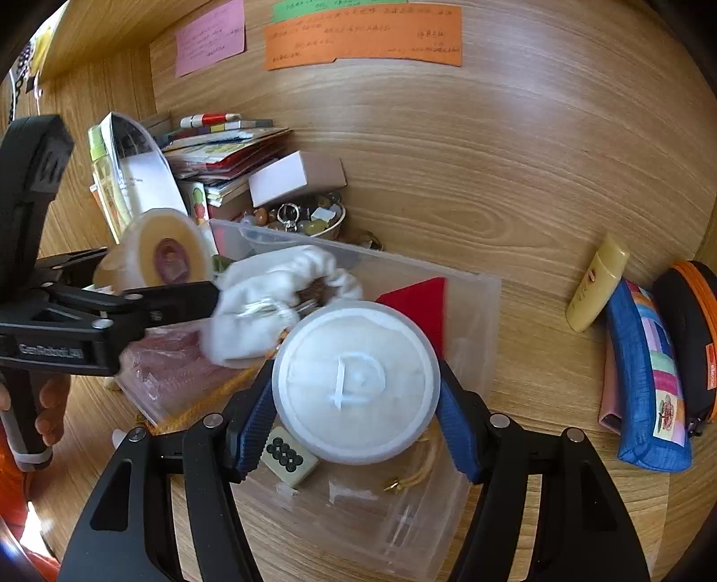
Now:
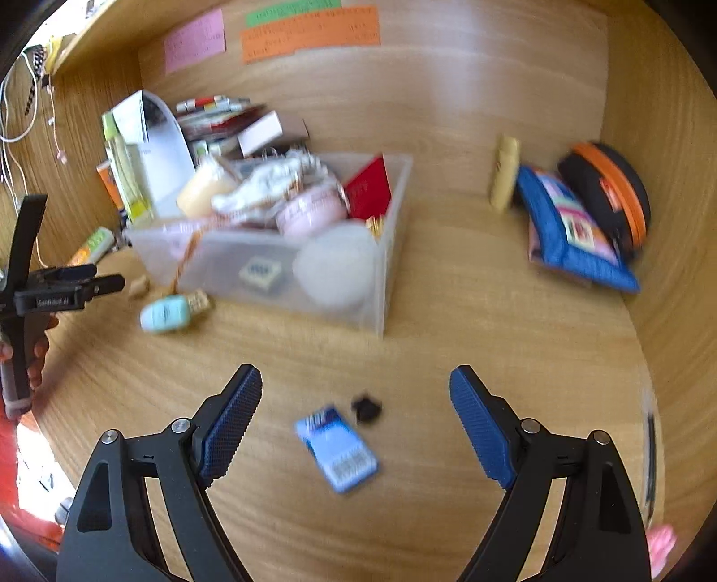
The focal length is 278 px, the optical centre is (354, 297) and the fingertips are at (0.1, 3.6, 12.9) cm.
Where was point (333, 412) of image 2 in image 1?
out of view
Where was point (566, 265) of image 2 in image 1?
[638, 462]
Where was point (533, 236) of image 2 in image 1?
[612, 391]
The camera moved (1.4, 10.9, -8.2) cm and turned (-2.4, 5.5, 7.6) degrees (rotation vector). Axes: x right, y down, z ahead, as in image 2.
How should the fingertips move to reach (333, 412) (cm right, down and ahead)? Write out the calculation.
In image 1: out of view, so can't triangulate
Estimated depth ~ 15.1 cm
Right of the camera ~ -1.2 cm
Down from the camera ~ 6.6 cm
Offset = (right, down, depth) - fingertips = (-1.2, 6.6, 15.1) - (0.1, 3.6, 12.9) = (-1.3, 3.0, 2.2) cm
Between the fingers? no
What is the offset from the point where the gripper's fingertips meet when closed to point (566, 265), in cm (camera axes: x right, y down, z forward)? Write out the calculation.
In image 1: (638, 462)
Lens distortion: too large to triangulate
Estimated depth ~ 18.5 cm
Right of the camera ~ 18.1 cm
Down from the camera ~ -2.8 cm
Offset = (right, down, depth) - fingertips = (18.1, -2.8, 18.5) - (0.1, 3.6, 12.9) = (18.0, -6.4, 5.6) cm
Between the fingers? no
